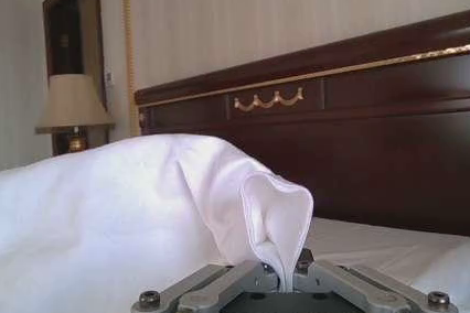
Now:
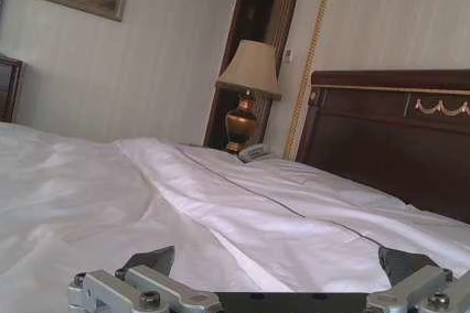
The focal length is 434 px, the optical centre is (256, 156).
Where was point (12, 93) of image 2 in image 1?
out of view
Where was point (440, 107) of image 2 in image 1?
[257, 101]
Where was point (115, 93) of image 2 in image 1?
out of view
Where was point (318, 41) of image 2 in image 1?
[133, 58]
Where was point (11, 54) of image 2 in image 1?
out of view
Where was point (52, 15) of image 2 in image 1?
out of view
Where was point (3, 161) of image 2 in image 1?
out of view
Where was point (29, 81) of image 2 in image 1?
out of view
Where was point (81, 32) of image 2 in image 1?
out of view
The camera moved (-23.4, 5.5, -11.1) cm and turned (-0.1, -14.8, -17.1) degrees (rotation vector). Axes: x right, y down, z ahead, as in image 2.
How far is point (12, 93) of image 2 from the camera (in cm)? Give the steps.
Same point in image 1: out of view, so can't triangulate
Depth ~ 292.2 cm
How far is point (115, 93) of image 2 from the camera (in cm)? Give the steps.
Same point in image 1: out of view, so can't triangulate
Depth ~ 365.1 cm
